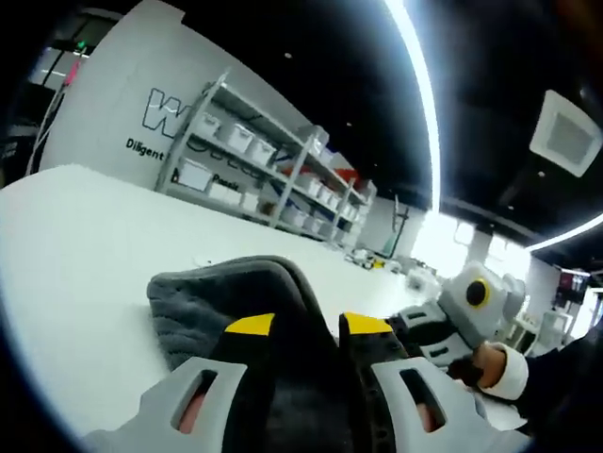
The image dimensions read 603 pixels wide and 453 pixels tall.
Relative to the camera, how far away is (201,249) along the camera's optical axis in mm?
350

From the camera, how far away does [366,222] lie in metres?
5.84

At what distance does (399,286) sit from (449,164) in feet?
11.10

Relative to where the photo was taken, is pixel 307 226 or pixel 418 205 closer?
pixel 307 226

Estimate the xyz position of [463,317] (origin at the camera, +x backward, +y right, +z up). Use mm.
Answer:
(-126, 145, -84)

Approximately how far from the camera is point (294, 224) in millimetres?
3220

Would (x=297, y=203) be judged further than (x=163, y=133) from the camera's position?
Yes

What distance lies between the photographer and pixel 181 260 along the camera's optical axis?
0.26 meters

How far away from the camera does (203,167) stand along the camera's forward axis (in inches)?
76.49

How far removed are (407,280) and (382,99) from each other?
2.43 metres

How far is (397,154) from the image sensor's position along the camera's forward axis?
137.86 inches

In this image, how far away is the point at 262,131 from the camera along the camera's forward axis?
8.562 ft

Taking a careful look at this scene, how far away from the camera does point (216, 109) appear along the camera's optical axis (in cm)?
204.0

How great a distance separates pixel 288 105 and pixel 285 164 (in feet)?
3.41

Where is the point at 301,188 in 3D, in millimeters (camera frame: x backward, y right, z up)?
(-2940, -57, 559)

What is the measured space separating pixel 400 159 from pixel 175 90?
4039 mm

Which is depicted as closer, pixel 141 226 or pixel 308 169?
pixel 141 226
